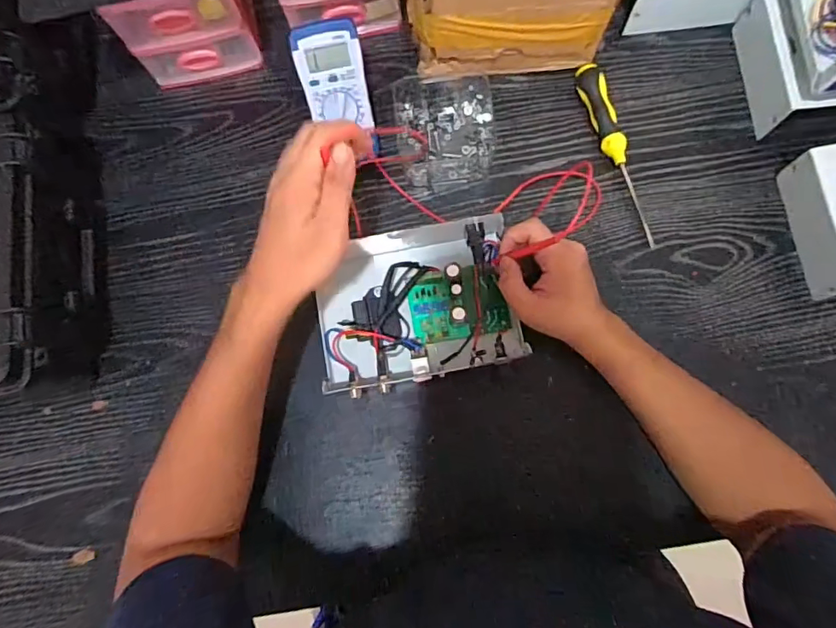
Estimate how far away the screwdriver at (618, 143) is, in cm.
54.1
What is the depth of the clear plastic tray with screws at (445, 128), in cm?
56.5
